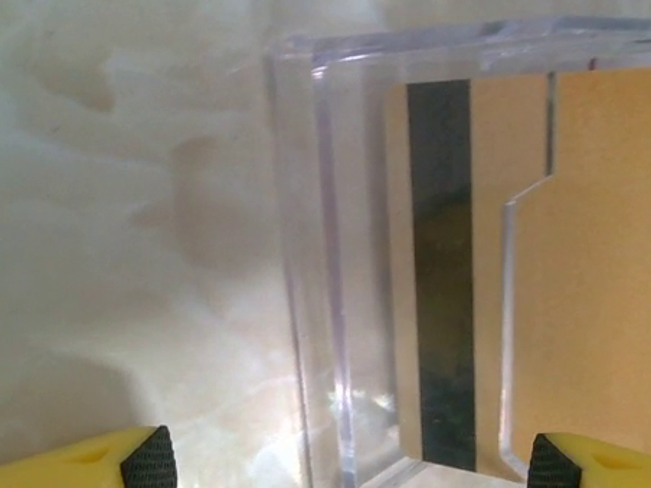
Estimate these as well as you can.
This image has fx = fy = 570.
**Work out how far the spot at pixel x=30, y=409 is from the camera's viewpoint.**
about 8.7 centimetres

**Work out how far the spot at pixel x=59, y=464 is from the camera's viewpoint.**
about 7.7 centimetres

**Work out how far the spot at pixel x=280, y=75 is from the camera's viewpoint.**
about 10.7 centimetres

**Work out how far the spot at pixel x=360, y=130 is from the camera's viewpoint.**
about 12.2 centimetres

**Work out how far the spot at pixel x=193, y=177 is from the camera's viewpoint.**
about 9.9 centimetres

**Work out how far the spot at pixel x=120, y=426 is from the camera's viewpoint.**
about 9.6 centimetres

